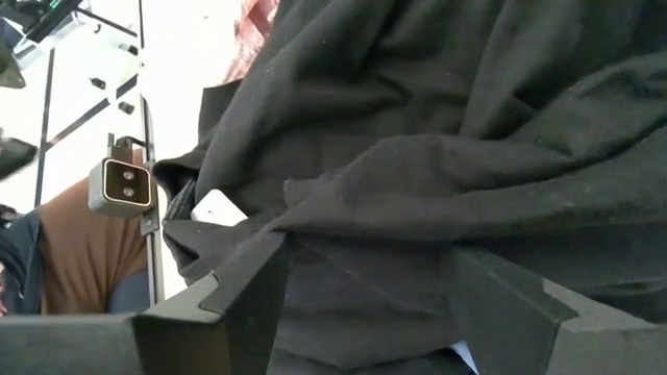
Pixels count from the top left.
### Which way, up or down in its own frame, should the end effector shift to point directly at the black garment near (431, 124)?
up

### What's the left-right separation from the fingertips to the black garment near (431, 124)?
3.3 cm to the right

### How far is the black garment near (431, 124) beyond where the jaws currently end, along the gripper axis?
6.0 cm

